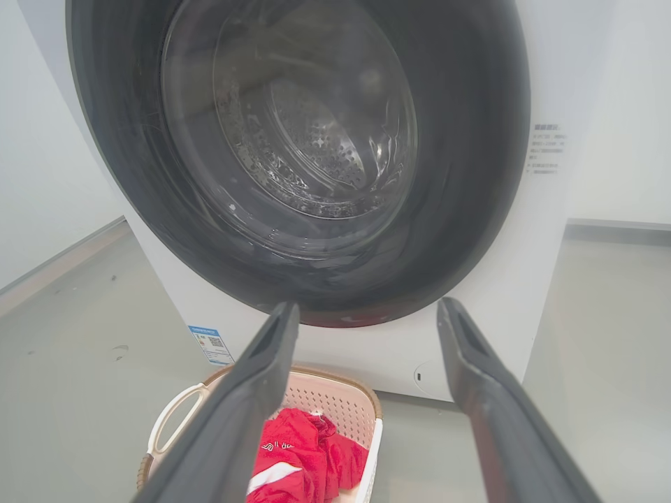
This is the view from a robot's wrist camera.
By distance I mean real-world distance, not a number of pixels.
Prompt: Kindly provide the distance between pixel (409, 397) and pixel (520, 220). A rough figure will do.
Response: 391 mm

Prompt: How far from the camera would you say pixel (520, 220) is? A rough figure will do.
Response: 321 mm

Prompt: Can you tell if pixel (66, 137) is closer to the camera than pixel (344, 281)?
Response: No

Prompt: Find how much deeper pixel (214, 266) is than pixel (75, 45) in this image. A rough figure will do.
Response: 133 mm

Prompt: From where the camera sits, does pixel (409, 397) lie nearer than pixel (28, 286)?
Response: Yes

